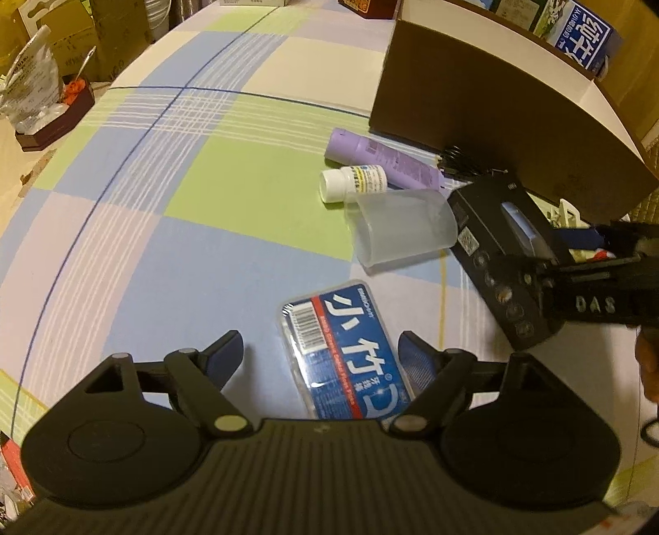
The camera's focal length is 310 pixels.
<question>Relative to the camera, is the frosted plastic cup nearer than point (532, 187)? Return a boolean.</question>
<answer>true</answer>
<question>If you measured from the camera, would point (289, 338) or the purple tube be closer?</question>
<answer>point (289, 338)</answer>
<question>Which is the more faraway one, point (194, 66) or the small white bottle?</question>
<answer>point (194, 66)</answer>
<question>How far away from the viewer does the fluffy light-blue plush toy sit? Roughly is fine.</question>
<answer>This photo doesn't show any fluffy light-blue plush toy.</answer>
